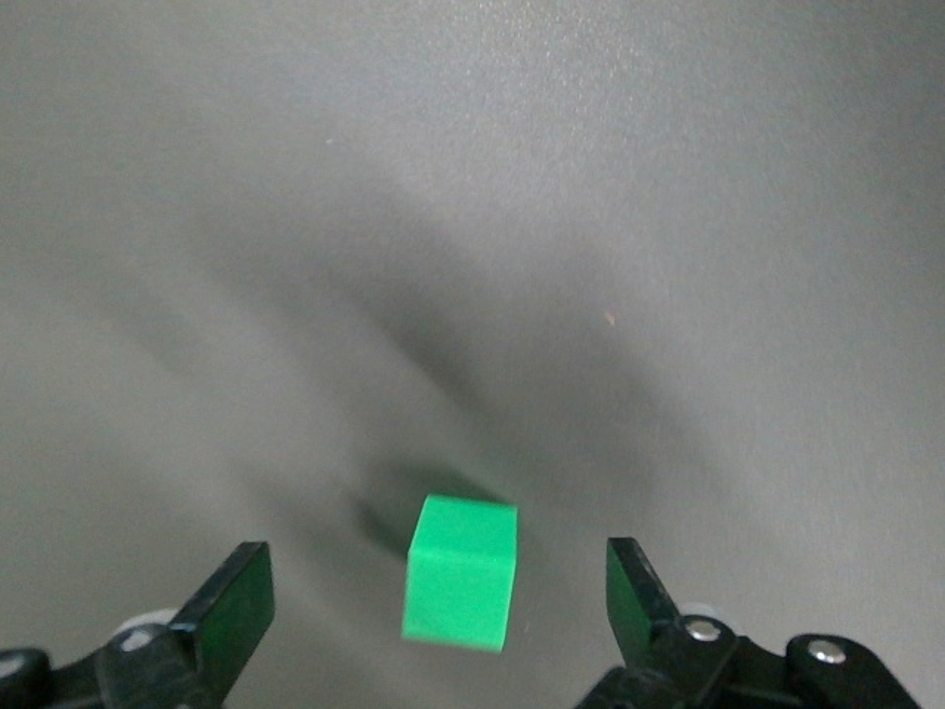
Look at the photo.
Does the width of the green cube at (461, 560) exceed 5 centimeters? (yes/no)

No.

